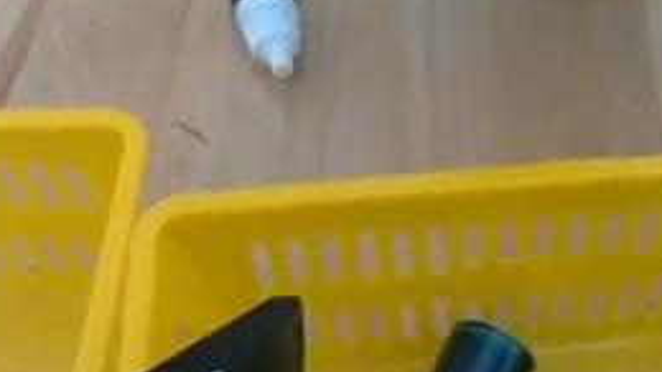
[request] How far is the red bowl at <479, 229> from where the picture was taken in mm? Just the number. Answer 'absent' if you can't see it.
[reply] absent
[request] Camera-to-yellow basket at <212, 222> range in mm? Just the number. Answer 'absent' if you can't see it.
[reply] 153
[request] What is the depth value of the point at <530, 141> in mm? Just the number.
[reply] 221
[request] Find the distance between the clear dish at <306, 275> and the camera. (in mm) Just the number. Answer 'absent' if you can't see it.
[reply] absent
